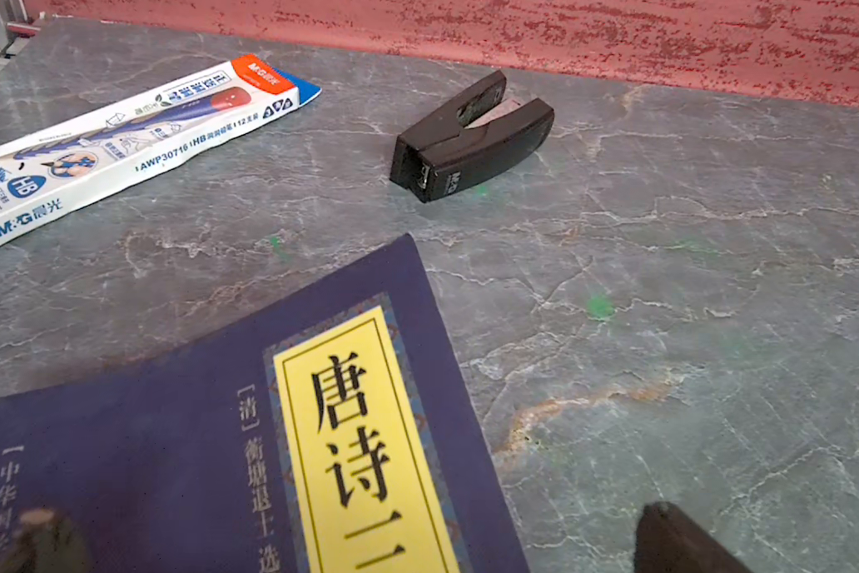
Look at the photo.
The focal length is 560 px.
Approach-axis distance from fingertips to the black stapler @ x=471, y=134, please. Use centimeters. 23.2 centimeters.
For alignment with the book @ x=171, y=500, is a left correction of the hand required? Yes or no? Yes.
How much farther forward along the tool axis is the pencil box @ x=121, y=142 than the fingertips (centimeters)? 21.7 centimeters.
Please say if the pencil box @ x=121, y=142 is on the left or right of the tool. Left.
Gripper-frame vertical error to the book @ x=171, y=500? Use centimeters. Down: 2.4 centimeters.
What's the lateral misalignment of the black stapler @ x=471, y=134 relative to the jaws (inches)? Right: 2.4 inches.
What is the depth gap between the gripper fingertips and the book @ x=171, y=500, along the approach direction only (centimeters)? 2.5 centimeters.
